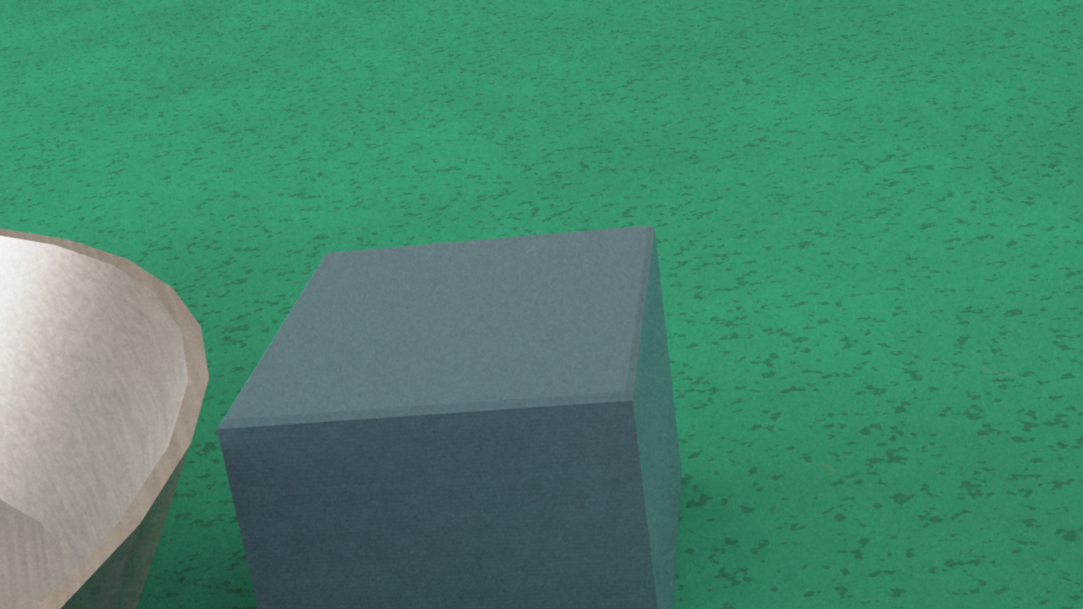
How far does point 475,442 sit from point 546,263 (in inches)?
1.94

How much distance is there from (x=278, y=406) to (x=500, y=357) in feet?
0.101

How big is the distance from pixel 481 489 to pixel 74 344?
10.8 centimetres

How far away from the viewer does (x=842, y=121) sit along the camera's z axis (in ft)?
1.524

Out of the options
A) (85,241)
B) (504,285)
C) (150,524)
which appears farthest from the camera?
(85,241)

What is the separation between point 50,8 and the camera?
0.791 meters

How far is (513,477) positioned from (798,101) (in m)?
0.292

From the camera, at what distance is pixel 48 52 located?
2.278 feet

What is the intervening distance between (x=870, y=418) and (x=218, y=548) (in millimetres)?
117

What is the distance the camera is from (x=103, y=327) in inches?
11.38

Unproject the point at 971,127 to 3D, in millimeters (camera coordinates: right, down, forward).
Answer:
(115, -47, 445)

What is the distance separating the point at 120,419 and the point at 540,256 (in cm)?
7.5

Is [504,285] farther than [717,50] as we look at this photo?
No

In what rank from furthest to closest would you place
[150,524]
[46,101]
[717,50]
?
1. [46,101]
2. [717,50]
3. [150,524]

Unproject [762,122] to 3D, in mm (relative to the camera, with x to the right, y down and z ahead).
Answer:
(63, -52, 474)

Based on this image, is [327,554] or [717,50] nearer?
[327,554]

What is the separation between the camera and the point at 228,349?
0.369 meters

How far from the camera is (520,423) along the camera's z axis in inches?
8.50

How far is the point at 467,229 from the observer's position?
0.422 m

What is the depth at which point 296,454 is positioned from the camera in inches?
8.72

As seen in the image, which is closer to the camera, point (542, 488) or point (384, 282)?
point (542, 488)

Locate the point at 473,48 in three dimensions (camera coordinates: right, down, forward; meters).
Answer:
(-0.025, -0.093, 0.603)

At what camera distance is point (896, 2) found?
0.583 m
